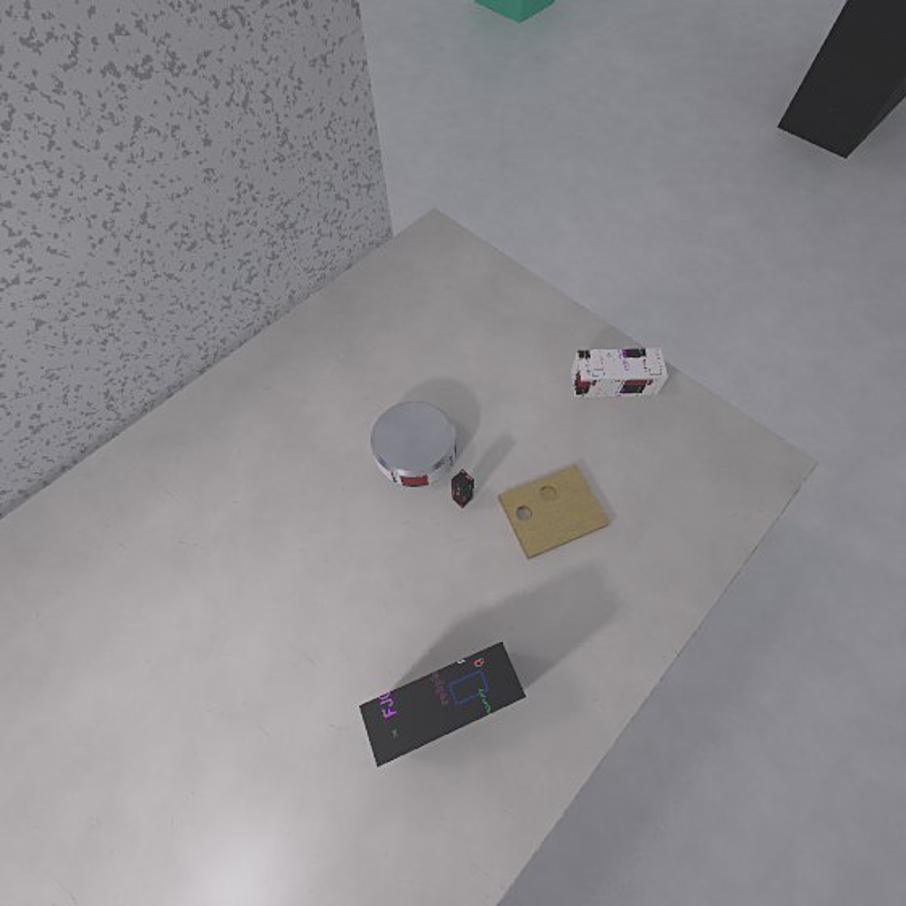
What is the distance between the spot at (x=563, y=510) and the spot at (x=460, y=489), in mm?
108 millimetres.
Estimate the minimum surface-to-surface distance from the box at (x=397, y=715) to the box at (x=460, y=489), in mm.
135 millimetres.
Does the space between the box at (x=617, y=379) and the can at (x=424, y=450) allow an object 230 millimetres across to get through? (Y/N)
N.
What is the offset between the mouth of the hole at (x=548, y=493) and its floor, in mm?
6 millimetres.
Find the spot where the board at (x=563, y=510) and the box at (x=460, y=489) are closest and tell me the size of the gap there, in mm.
25 millimetres.
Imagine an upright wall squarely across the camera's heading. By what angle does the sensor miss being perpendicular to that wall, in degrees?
26°.
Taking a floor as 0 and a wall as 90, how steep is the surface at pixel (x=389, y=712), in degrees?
0°.
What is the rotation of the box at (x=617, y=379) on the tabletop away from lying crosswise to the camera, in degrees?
1°.
